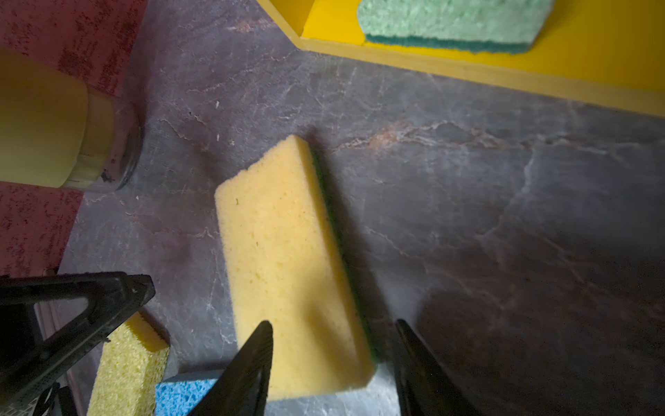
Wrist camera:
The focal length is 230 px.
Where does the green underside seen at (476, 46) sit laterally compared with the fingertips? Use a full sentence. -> I need to move sideways to line up with the green underside seen at (476, 46), and the move is 6 centimeters to the right.
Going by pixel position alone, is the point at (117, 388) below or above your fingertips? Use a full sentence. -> The point at (117, 388) appears below the fingertips in the picture.
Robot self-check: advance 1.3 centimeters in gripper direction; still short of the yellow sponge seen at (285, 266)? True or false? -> true
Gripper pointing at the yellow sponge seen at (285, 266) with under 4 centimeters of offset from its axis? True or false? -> true
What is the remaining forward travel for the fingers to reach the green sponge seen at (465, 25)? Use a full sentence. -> The gripper's remaining advance to be level with the green sponge seen at (465, 25) is 4 centimeters.
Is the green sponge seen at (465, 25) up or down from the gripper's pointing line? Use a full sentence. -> For pointing at the green sponge seen at (465, 25), the required vertical shift in the gripper's frame is up.
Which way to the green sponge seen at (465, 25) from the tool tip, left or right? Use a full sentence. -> The green sponge seen at (465, 25) lies to the gripper's right.
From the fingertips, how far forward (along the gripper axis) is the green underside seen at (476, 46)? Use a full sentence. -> The approach-axis offset between the TCP and the green underside seen at (476, 46) is 5 centimeters.
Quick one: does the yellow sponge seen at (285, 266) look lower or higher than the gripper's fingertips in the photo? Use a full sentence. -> The yellow sponge seen at (285, 266) is higher in the photo.
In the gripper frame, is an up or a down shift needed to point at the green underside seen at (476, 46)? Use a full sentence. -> For pointing at the green underside seen at (476, 46), the required vertical shift in the tool frame is up.
